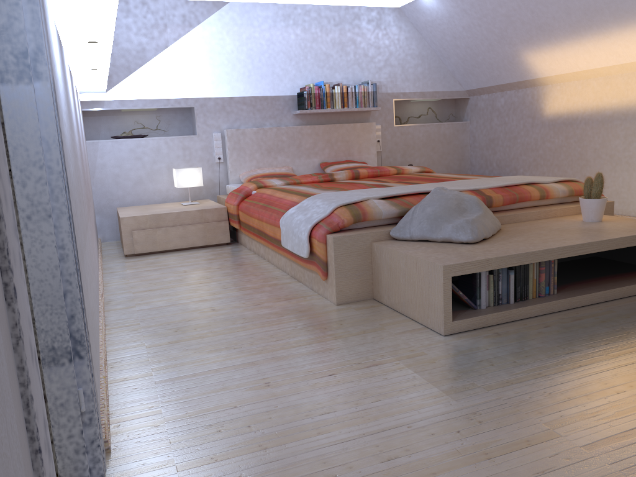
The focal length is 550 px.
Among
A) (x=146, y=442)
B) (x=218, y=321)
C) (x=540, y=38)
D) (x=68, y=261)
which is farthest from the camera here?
(x=540, y=38)

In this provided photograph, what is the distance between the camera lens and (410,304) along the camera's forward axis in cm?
254

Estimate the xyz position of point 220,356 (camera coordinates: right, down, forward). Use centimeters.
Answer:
(-40, 48, 223)

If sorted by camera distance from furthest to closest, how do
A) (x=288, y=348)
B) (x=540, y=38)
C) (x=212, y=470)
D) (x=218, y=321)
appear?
(x=540, y=38) → (x=218, y=321) → (x=288, y=348) → (x=212, y=470)

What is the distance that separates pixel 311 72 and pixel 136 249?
2.64 m

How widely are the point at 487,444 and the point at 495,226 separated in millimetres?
1564

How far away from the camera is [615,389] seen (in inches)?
69.6

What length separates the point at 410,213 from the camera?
2.91 metres

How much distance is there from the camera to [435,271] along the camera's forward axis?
2.31 meters

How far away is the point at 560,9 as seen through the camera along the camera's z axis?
14.7ft

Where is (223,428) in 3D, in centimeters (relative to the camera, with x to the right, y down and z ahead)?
(-28, 57, 166)

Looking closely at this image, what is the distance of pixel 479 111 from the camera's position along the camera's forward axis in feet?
20.8

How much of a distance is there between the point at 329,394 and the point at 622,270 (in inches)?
78.1

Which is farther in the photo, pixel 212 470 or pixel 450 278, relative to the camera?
pixel 450 278

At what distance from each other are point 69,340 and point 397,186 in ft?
8.50

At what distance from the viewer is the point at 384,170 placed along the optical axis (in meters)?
4.98

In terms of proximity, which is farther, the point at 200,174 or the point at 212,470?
the point at 200,174

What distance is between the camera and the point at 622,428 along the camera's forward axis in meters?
1.54

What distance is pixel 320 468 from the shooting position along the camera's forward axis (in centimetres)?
143

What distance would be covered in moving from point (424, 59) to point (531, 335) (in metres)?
4.63

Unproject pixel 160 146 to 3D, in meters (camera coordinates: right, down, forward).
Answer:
(-1.51, -0.89, 5.29)

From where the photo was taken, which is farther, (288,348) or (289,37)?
(289,37)

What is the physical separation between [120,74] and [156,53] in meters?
0.39
